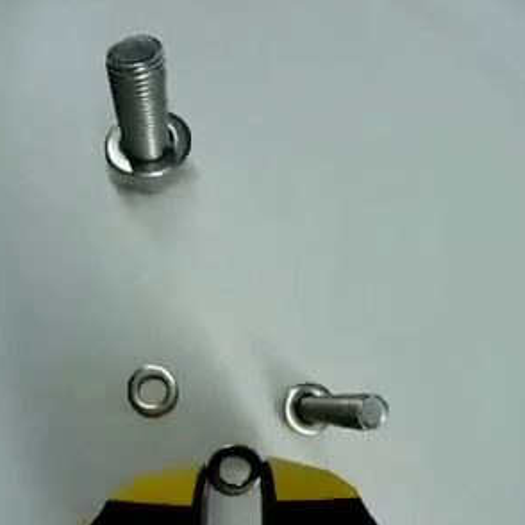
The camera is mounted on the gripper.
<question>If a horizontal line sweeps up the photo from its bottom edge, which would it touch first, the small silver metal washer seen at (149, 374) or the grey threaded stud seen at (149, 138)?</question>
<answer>The small silver metal washer</answer>
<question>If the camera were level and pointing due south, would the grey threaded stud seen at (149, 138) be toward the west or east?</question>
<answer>East</answer>
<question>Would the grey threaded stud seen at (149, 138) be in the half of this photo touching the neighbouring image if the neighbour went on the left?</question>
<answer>Yes</answer>
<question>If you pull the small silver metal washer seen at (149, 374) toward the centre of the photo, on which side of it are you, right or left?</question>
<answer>Right</answer>
